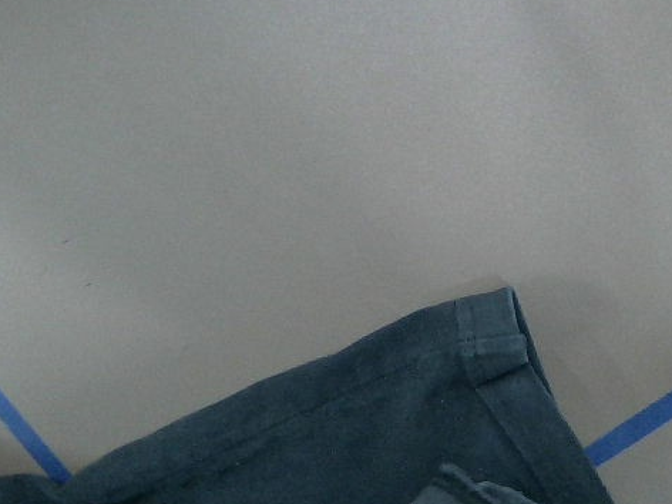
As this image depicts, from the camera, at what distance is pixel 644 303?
0.248 metres

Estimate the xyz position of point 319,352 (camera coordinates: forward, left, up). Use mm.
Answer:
(279, 7, -42)

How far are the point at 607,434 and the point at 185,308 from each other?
0.183m

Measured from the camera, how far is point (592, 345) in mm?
255

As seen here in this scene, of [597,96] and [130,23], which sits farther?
[130,23]

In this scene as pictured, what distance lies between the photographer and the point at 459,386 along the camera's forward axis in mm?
260

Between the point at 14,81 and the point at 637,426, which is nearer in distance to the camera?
the point at 637,426

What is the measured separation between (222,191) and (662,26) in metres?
0.182

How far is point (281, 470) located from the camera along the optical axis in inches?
11.11

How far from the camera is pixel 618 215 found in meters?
0.245

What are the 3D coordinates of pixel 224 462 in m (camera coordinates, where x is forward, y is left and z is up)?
(0.288, 0.047, -0.090)

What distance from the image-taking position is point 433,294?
0.264 m

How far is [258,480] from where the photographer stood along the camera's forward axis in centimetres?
28.5

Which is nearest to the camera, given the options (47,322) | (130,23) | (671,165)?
(671,165)

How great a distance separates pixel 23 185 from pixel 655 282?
267mm

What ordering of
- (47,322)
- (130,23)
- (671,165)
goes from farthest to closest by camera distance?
(47,322), (130,23), (671,165)

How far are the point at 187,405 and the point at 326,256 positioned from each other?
92 millimetres

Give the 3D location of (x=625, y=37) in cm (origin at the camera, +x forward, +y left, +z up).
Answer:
(23.4, -10.7, 7.9)

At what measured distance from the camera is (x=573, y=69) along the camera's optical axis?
0.240 meters

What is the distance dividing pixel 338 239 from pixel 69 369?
139mm

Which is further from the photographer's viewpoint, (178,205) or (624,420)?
(178,205)

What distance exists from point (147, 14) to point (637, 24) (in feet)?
0.628

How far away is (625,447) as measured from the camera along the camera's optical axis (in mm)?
257
